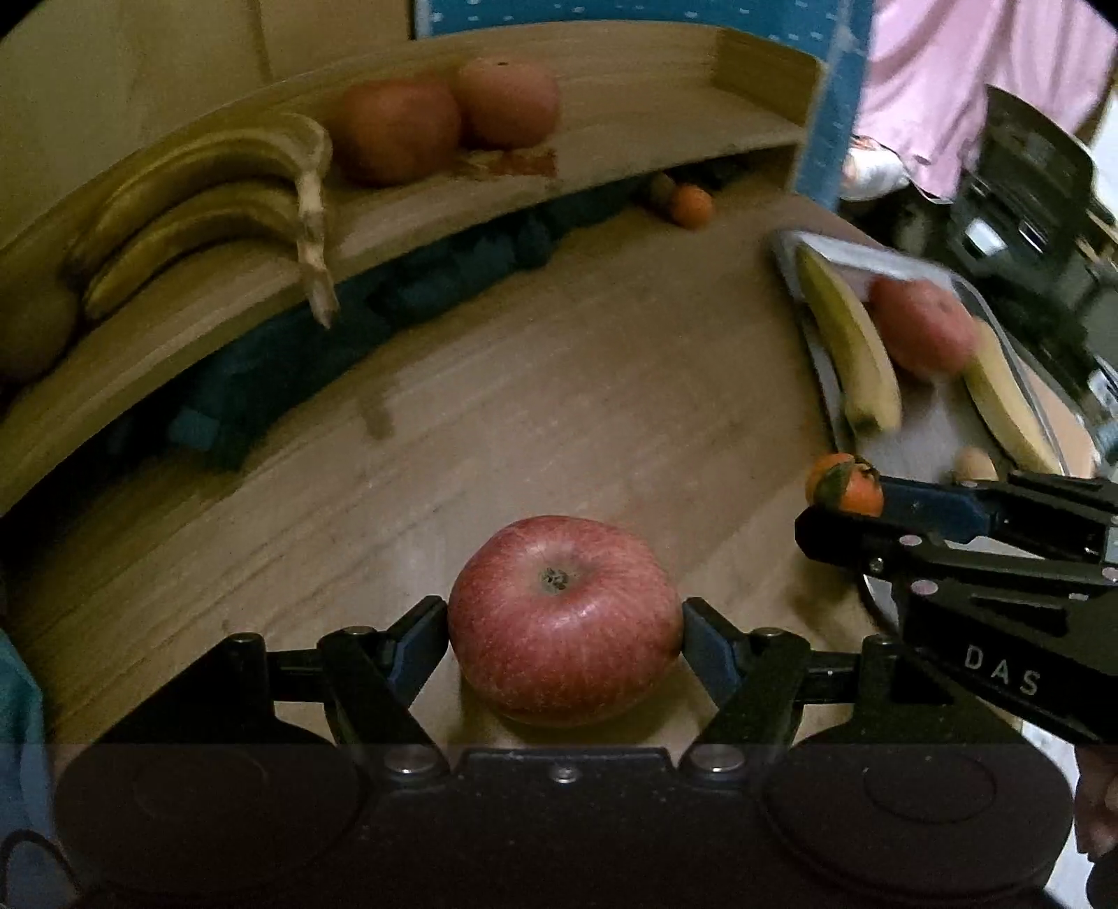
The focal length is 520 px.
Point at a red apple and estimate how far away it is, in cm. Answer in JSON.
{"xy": [564, 619], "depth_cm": 13.0}
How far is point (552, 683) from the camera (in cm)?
12.7
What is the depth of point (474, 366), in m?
0.258
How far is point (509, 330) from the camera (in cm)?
27.3
